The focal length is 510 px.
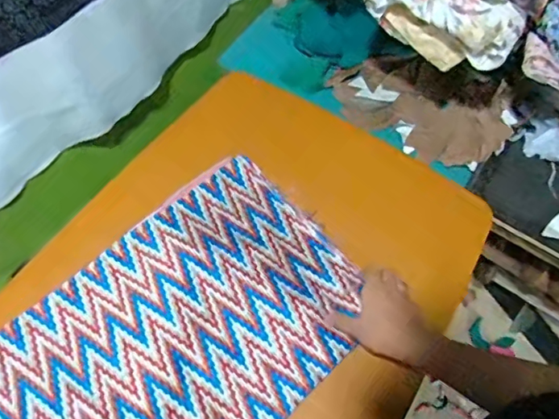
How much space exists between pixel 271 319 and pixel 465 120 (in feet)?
1.747

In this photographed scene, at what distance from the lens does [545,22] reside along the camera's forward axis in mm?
628

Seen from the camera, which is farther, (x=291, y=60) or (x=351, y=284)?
(x=291, y=60)

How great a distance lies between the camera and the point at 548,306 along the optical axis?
121.9 centimetres

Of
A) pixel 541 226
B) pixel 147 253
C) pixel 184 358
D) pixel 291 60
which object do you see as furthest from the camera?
pixel 291 60

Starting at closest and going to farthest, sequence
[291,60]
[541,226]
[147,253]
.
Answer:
[147,253] → [541,226] → [291,60]

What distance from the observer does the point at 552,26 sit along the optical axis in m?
0.627

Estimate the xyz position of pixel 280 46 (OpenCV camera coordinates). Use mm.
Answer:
(2, -326, 998)

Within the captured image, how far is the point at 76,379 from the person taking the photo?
0.583 metres

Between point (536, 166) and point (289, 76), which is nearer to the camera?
point (536, 166)

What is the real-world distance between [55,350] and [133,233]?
0.165 meters

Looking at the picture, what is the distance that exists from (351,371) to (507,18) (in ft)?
1.537

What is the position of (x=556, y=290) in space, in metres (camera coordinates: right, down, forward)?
(0.557, 0.161, 1.027)

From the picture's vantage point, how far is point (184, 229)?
26.41 inches

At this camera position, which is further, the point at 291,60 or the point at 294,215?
the point at 291,60

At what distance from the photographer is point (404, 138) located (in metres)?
0.899

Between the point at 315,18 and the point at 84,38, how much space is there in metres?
0.454

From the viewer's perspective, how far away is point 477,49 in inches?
25.25

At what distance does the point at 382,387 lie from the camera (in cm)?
57.0

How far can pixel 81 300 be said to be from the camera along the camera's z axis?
631mm

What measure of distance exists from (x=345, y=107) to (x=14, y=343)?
63.9cm

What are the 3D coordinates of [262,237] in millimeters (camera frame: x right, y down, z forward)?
(-23, 36, 679)

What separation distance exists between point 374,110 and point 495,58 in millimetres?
287
